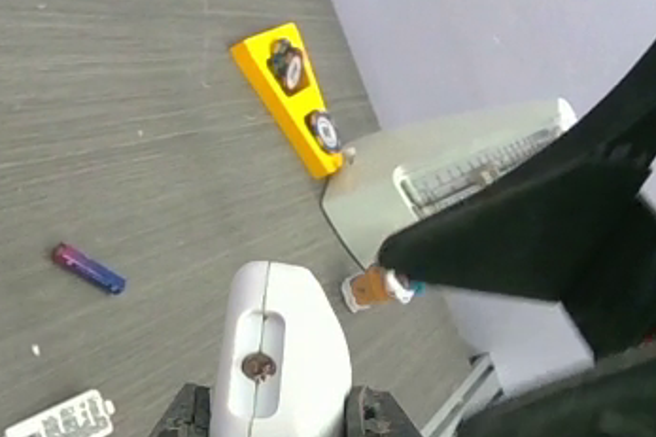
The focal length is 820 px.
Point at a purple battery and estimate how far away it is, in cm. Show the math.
Position in the image: (72, 260)
Edges: (56, 250), (124, 287)
Apparent size = sqrt((124 - 56)**2 + (287 - 250)**2) = 77 px
Physical size ~ 4.3 cm
Distance = focal length * physical size / apparent size = 820 * 4.3 / 77 = 45.8 cm
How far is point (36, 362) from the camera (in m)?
0.396
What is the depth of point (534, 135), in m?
0.626
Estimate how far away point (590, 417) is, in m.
0.203
